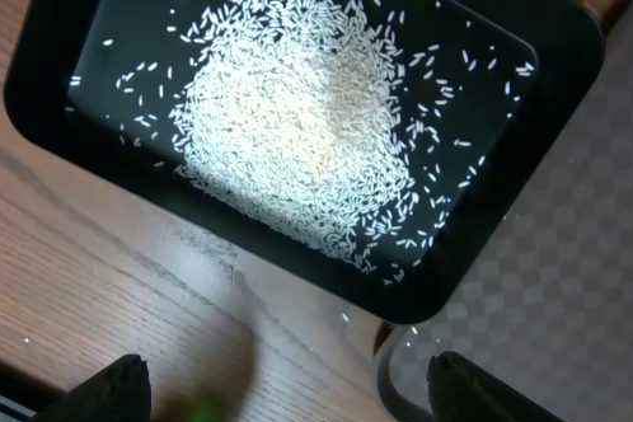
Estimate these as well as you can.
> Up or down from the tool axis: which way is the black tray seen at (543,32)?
Shift up.
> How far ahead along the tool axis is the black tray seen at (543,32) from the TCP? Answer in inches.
6.9 in in the pointing direction.
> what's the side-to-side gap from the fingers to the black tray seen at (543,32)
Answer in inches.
Should be 5.5 in to the right.
